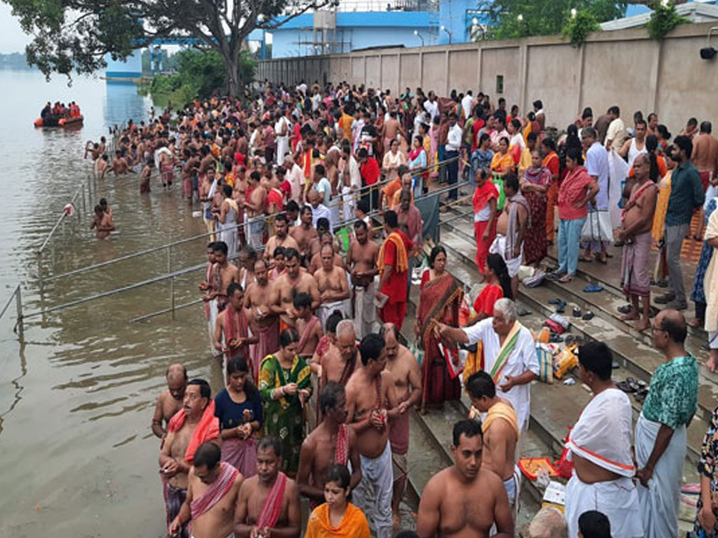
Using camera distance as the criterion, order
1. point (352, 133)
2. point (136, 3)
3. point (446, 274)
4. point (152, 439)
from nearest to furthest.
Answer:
point (446, 274) < point (152, 439) < point (352, 133) < point (136, 3)

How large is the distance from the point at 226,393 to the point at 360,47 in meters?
63.0

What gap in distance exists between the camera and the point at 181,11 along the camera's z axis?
38544 millimetres

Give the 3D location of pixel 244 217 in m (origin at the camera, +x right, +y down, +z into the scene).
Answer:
(-2.06, -0.93, 14.21)

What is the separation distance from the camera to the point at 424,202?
39.7 ft

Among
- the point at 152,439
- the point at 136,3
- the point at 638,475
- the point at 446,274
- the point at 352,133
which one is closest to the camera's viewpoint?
the point at 638,475

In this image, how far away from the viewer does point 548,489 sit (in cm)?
596

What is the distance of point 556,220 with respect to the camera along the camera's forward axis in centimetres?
1149

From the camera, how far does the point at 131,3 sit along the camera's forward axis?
38.4 m

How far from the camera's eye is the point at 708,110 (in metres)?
13.4

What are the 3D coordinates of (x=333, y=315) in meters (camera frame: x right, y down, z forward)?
(-0.23, 0.42, 7.12)

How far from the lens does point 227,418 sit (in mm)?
6125

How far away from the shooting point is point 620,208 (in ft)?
35.6

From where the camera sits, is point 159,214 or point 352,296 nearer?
point 352,296

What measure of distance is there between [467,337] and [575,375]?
83.1 inches

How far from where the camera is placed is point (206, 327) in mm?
12101

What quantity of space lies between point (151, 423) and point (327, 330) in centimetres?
333

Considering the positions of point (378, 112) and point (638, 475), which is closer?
point (638, 475)

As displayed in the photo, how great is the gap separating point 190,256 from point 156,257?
75cm

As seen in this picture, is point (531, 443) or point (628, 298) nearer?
point (531, 443)

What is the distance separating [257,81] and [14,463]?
4948 cm

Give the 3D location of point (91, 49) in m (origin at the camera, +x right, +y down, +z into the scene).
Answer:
(-13.23, -10.85, 39.05)

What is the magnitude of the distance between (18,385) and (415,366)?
257 inches
